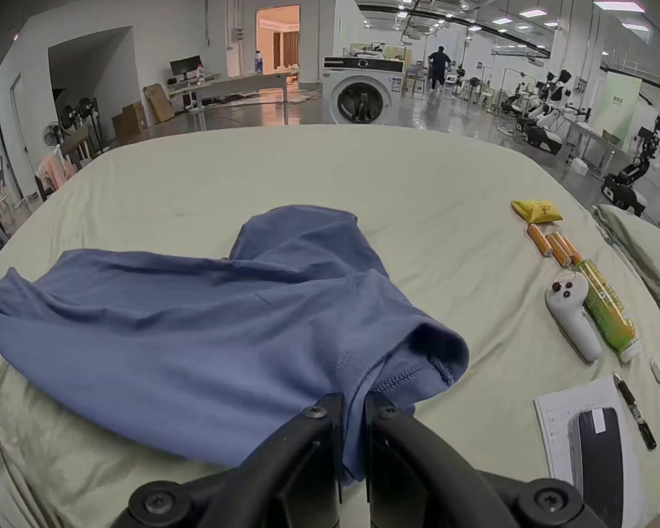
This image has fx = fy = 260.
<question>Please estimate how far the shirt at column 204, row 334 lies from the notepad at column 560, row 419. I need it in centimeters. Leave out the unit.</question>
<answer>38</answer>
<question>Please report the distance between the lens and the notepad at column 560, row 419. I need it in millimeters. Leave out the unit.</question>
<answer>168</answer>
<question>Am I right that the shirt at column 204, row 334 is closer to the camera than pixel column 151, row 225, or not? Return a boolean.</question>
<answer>True</answer>
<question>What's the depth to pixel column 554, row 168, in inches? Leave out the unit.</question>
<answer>104</answer>
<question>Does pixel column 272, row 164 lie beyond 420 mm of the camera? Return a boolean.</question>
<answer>True</answer>
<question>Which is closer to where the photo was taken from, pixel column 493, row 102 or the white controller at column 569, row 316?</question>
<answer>white controller at column 569, row 316</answer>
